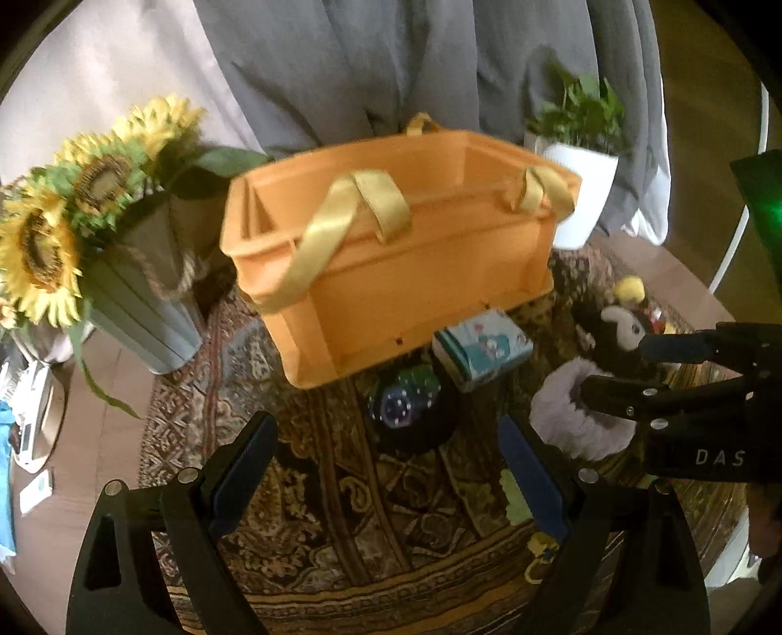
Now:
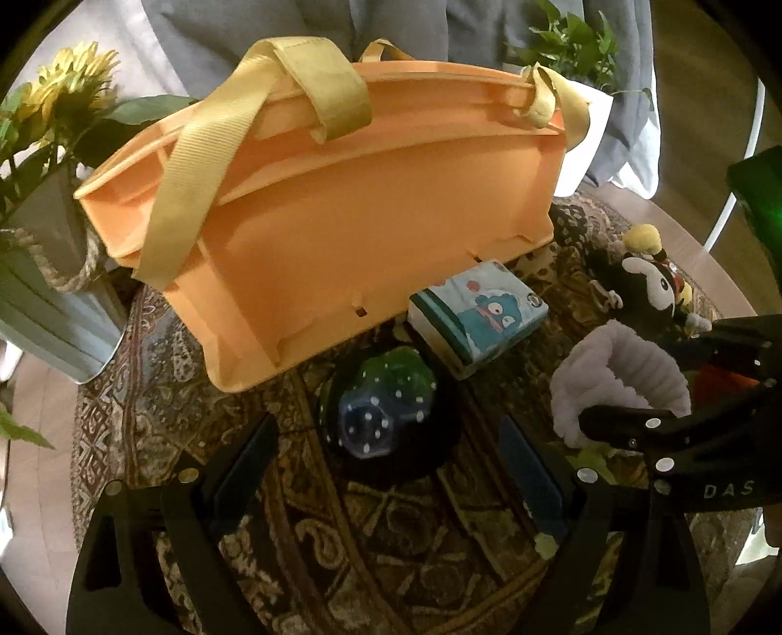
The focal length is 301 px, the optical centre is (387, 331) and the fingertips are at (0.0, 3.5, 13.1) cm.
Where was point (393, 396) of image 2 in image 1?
[415, 392]
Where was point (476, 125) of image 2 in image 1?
[485, 217]
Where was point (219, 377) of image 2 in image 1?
[295, 378]
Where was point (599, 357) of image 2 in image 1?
[564, 385]
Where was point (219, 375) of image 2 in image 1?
[296, 377]
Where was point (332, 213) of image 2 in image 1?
[385, 278]
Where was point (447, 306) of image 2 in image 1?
[457, 340]
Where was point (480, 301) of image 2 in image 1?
[481, 339]
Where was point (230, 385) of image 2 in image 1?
[303, 384]
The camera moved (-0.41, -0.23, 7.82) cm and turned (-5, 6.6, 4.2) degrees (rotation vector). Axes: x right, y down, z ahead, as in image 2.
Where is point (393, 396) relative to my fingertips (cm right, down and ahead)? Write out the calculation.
Same point in image 1: (415, 392)
Lens distortion: small
Corrected for the turn = (415, 392) rotated by (5, -6.6, -4.2) degrees = (383, 364)
Disparity in y = 364 - 396 = -32 px
Pixels from centre = 364 - 331 = 33 px
Depth = (focal length * move down - pixels from centre * move ahead) / disparity = (301 * (-0.23) - 33 * 7.82) / (-32) = (-69.23 - 258.06) / (-32) = -327.29 / (-32) = 10.2 cm
Right of the camera = (x - centre x) * depth / focal length = (393 - 387) * 10.2 / 301 = 0.2 cm
Down from the camera = (y - centre y) * depth / focal length = (396 - 331) * 10.2 / 301 = 2.2 cm
From the fingertips = (right, down, depth) - fingertips = (0.2, 2.2, 10.2) - (0.0, 3.5, 13.1) = (0.2, -1.3, -2.9) cm
Would the fingertips close on that exact spot? no
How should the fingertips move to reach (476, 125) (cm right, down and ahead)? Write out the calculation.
Same point in image 1: (485, 217)
Lens distortion: too large to triangulate
Depth by eye ≈ 11.4 cm
Right of the camera ≈ 4.2 cm
Down from the camera ≈ -9.8 cm
From the fingertips = (right, down, depth) - fingertips = (4.2, -9.8, 11.4) - (0.0, 3.5, 13.1) = (4.2, -13.3, -1.7) cm
Would the fingertips close on that exact spot? no
